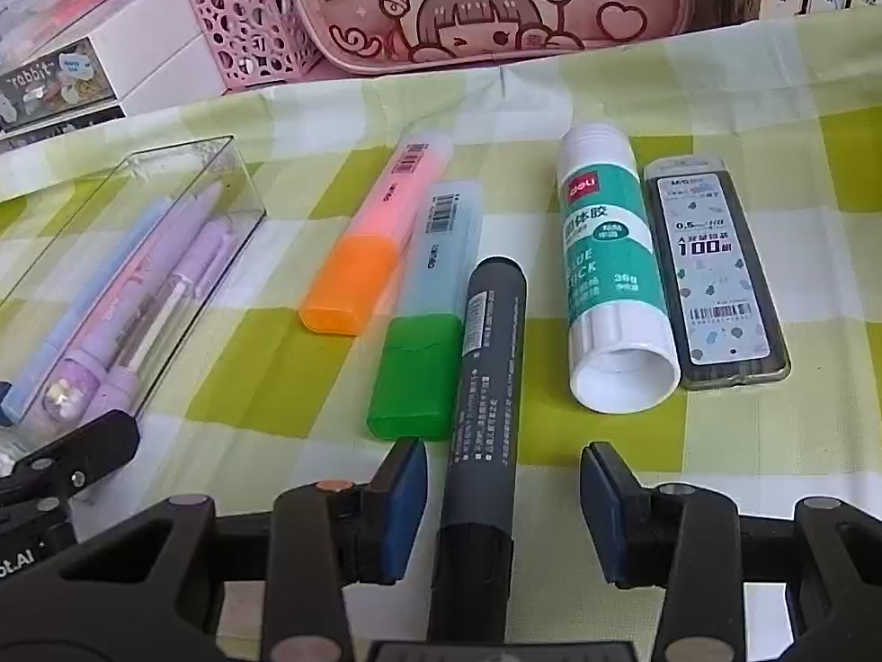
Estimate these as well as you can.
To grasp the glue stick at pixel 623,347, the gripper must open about 0.026 m.
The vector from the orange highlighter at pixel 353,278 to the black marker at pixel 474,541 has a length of 0.122 m.
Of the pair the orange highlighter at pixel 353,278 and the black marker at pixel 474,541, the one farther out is the orange highlighter.
